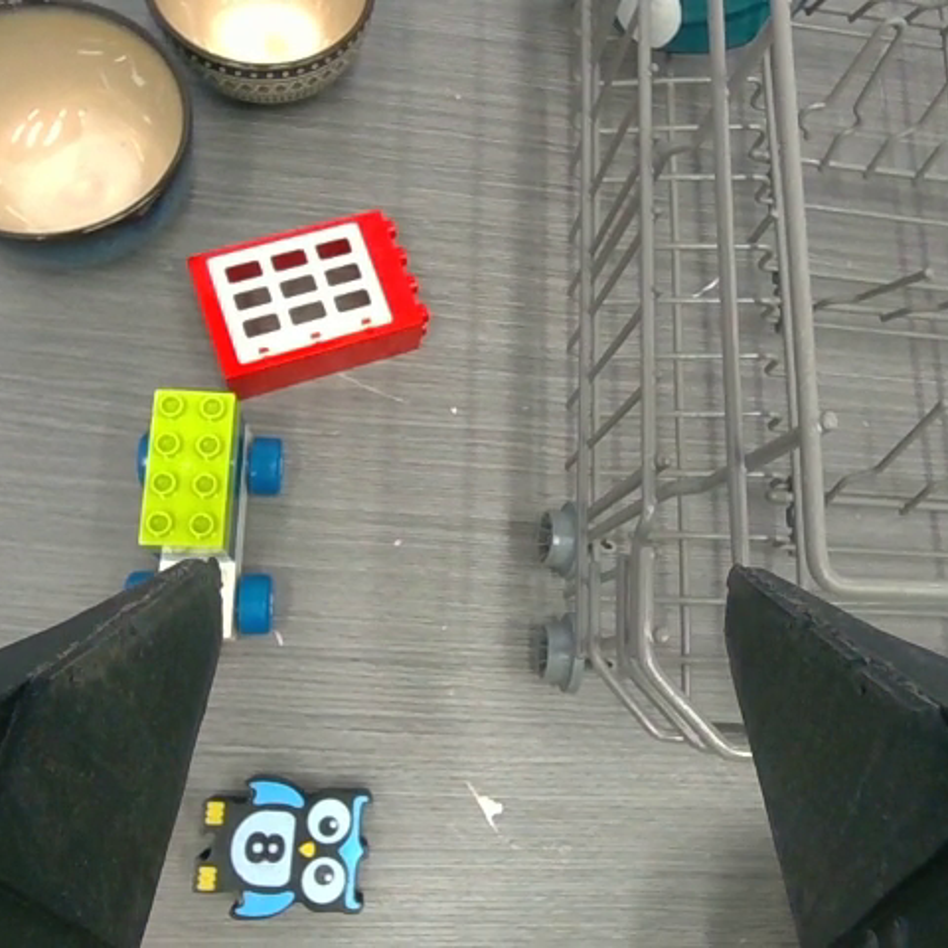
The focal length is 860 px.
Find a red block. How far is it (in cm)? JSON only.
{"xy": [315, 311], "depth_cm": 39.6}
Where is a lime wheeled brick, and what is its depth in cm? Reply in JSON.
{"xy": [192, 425], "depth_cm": 34.1}
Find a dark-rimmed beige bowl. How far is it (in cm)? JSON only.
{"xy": [40, 113], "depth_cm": 39.6}
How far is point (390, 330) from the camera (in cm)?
40.0
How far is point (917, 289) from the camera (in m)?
0.48
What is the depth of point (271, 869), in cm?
34.8
